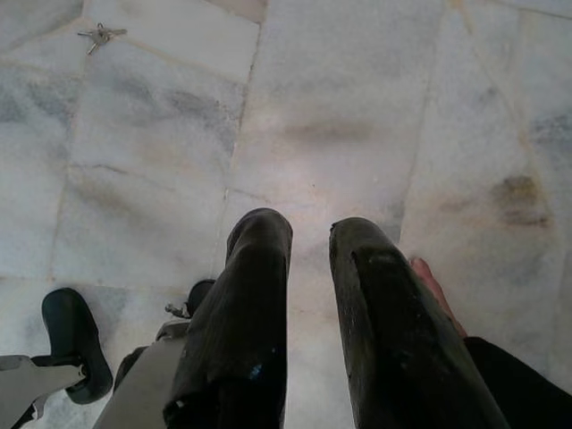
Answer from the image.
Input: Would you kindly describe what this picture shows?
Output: A gripper with two dark fingers points down at a pale marble floor, with a small bunch of keys in the upper left and part of a bare foot visible near the bottom right.
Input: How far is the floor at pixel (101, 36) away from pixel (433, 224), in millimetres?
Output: 705 mm.
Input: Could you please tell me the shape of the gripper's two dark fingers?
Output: They are long and narrow with rounded tips.
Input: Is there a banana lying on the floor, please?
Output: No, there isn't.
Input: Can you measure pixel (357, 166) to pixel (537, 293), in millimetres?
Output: 426 mm.
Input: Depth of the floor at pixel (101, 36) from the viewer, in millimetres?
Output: 655 mm.
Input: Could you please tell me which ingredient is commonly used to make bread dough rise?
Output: Yeast.
